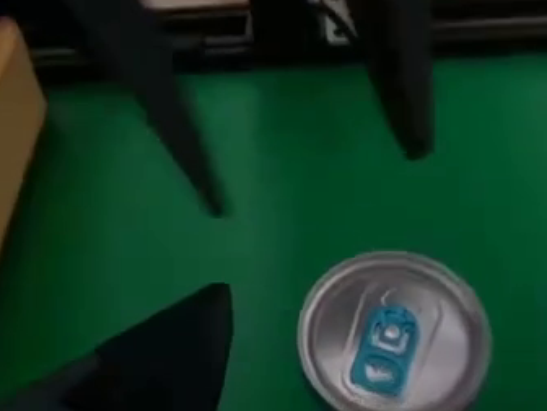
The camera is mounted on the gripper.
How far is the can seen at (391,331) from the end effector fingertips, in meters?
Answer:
~0.038m
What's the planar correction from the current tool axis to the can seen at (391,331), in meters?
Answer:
right by 0.005m, down by 0.025m
